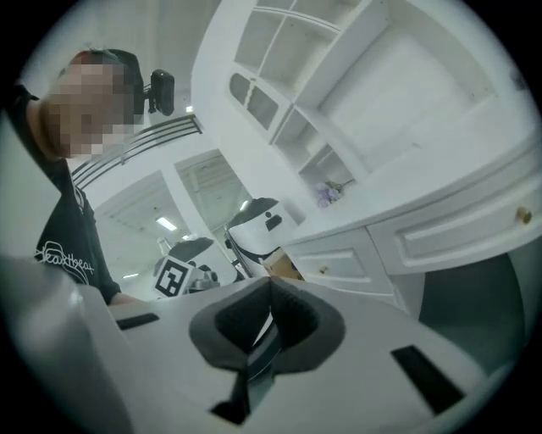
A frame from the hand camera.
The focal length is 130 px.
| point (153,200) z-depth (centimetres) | 203.6 |
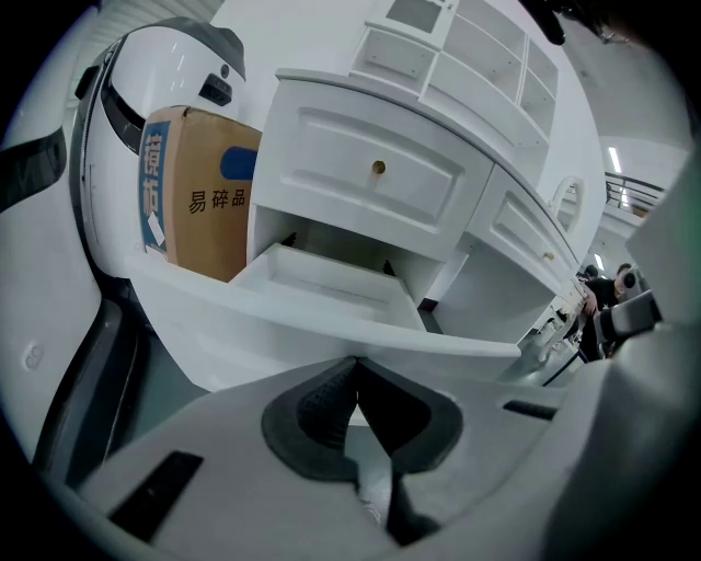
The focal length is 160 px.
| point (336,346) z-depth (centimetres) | 10.8 |
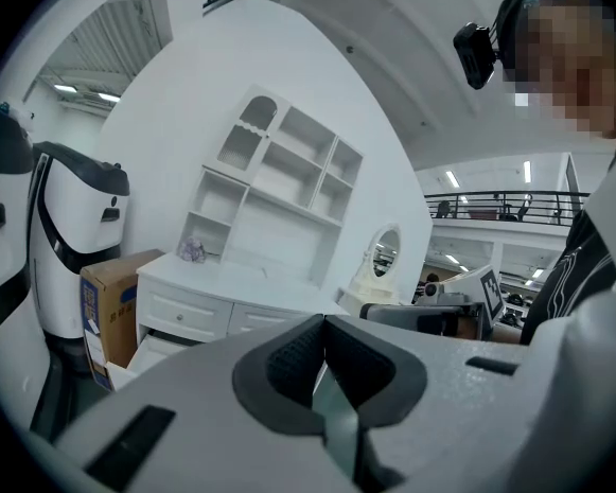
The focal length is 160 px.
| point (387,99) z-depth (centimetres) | 306.6 |
